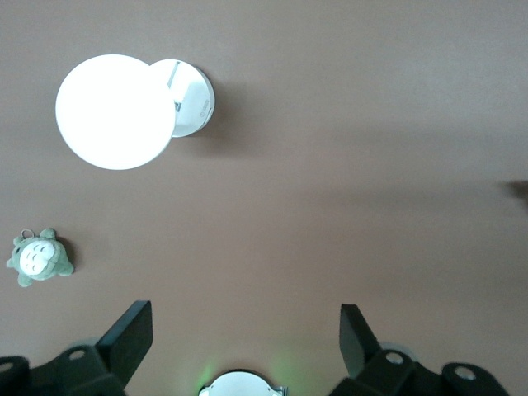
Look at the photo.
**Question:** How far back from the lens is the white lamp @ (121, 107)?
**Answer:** The z-distance from the camera to the white lamp @ (121, 107) is 0.320 m.

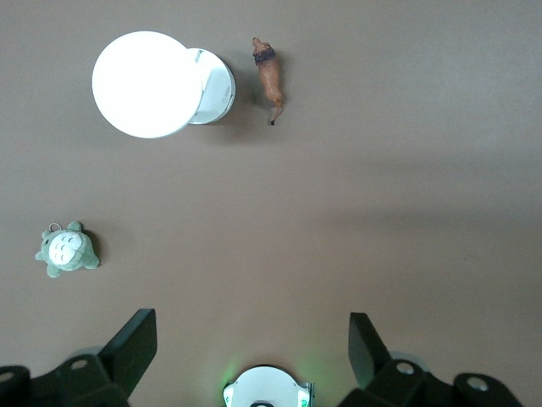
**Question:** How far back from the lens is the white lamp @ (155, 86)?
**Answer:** The z-distance from the camera to the white lamp @ (155, 86) is 0.352 m.

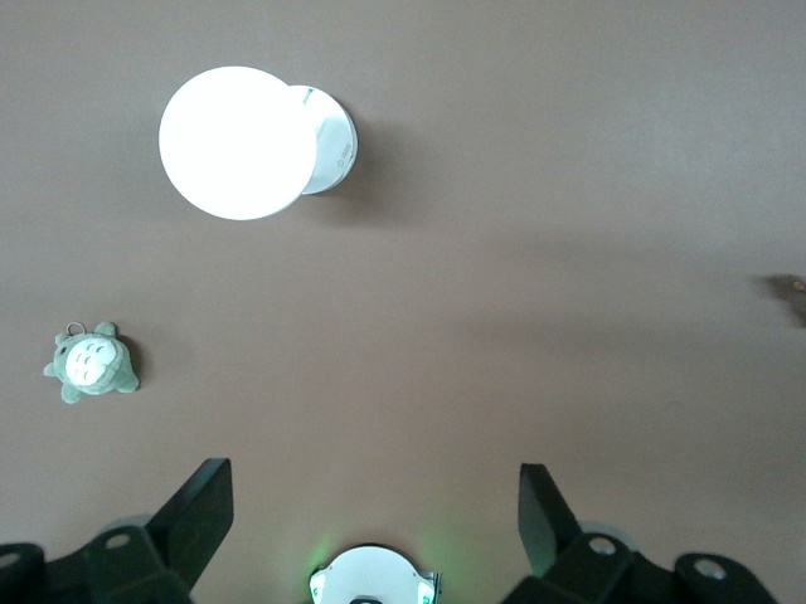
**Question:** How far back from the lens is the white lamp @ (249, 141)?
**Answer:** The z-distance from the camera to the white lamp @ (249, 141) is 0.366 m.

